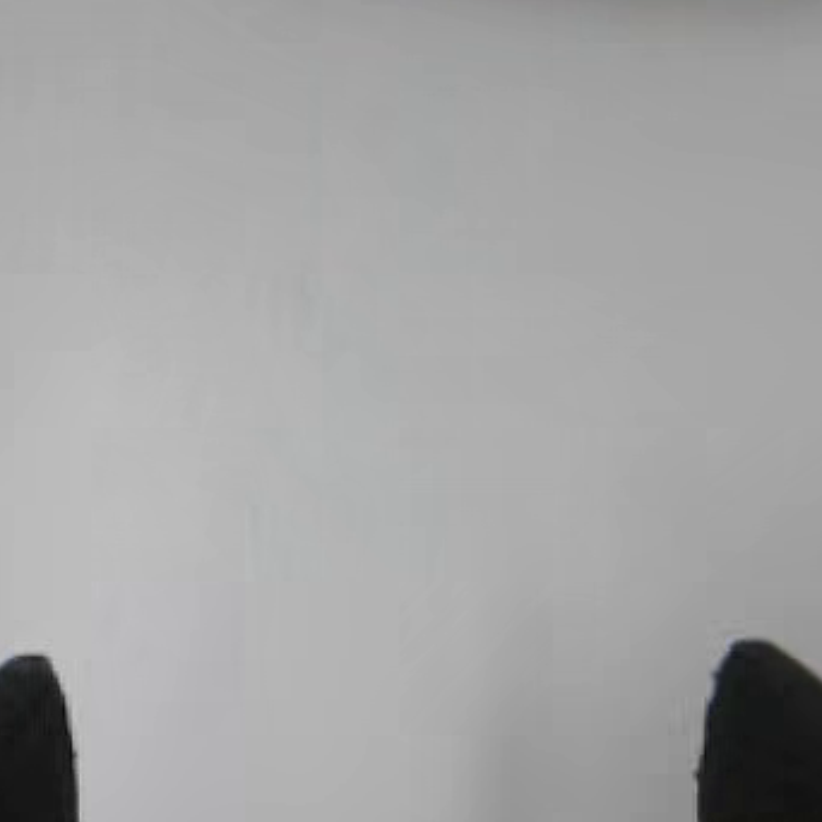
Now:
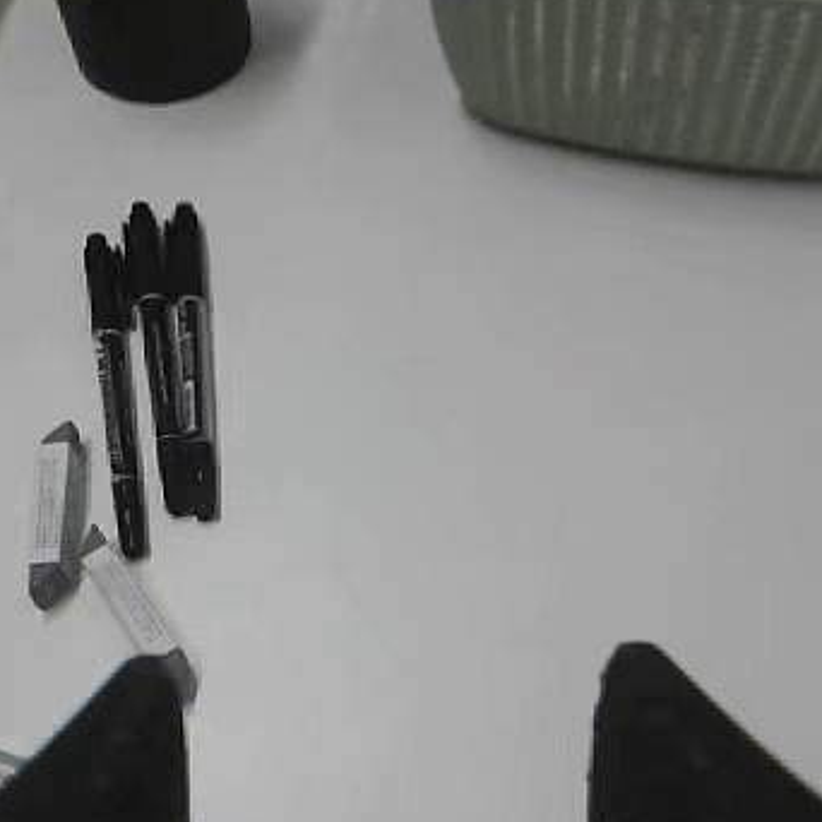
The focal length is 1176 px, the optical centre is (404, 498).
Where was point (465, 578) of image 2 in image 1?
[252, 451]
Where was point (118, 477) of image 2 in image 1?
out of view
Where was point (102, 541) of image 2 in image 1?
out of view
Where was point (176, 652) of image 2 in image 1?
out of view
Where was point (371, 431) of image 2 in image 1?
[136, 282]
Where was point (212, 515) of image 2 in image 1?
out of view
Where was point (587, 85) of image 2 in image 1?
out of view
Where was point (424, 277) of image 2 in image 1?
[185, 81]
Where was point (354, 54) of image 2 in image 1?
out of view
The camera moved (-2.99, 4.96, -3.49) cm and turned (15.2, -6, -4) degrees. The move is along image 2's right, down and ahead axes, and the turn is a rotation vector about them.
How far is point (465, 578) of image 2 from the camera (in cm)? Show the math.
Match in image 1: (252, 451)
Lens distortion: small
Without the rotation = (252, 451) rotated by (-15.2, 6, 4) degrees = (367, 760)
Shift in y = 760 - 578 = 182 px
Pixels from centre = 760 - 498 = 262 px
Depth = (focal length * move down - pixels from centre * move ahead) / shift = (1176 * 4.96 - 262 * (-3.49)) / 182 = (5832.96 - (-914.38)) / 182 = 6747.34 / 182 = 37.1 cm
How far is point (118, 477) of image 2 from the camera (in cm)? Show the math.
Match in image 1: out of view, so can't triangulate
Depth ≈ 38.6 cm
